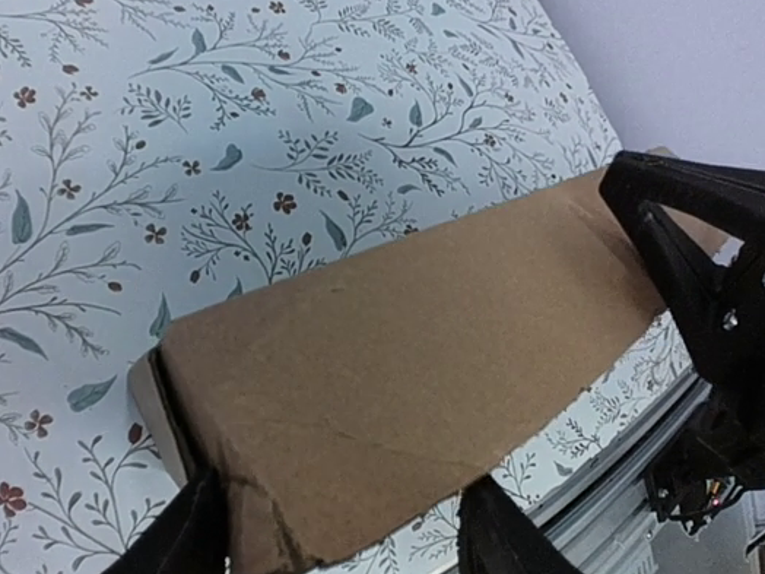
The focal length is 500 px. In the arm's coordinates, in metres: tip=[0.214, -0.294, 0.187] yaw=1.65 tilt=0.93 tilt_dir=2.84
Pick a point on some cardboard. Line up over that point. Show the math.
Cardboard: pixel (349, 392)
Going straight down, the gripper lands at: (341, 497)
Error right in the image ≈ 0.001 m
Error up in the image ≈ 0.022 m
Image right, in the arm's axes = (cos(yaw), sin(yaw)) = (cos(1.65), sin(1.65)) = (-0.079, 0.997)
Image up, in the arm's axes = (-sin(yaw), cos(yaw)) = (-0.997, -0.079)
Move = error right × image right + error up × image up = 0.001 × (-0.079, 0.997) + 0.022 × (-0.997, -0.079) = (-0.022, -0.001) m
Target = tip + move = (0.214, -0.294) + (-0.022, -0.001) = (0.192, -0.295) m
Distance to move = √((-0.022)² + (-0.001)²) = 0.022 m
Lined up already (within 0.02 m)? 0.022 ≥ 0.02, so no
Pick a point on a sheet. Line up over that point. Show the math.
Sheet: pixel (158, 107)
Going straight down, the gripper lands at: (341, 497)
Error right in the image ≈ -0.045 m
Error up in the image ≈ 0.224 m
Image right, in the arm's axes = (cos(yaw), sin(yaw)) = (cos(1.65), sin(1.65)) = (-0.079, 0.997)
Image up, in the arm's axes = (-sin(yaw), cos(yaw)) = (-0.997, -0.079)
Move = error right × image right + error up × image up = -0.045 × (-0.079, 0.997) + 0.224 × (-0.997, -0.079) = (-0.220, -0.063) m
Target = tip + move = (0.214, -0.294) + (-0.220, -0.063) = (-0.006, -0.357) m
Distance to move = √((-0.220)² + (-0.063)²) = 0.229 m
Lined up already (within 0.02 m)? 0.229 ≥ 0.02, so no
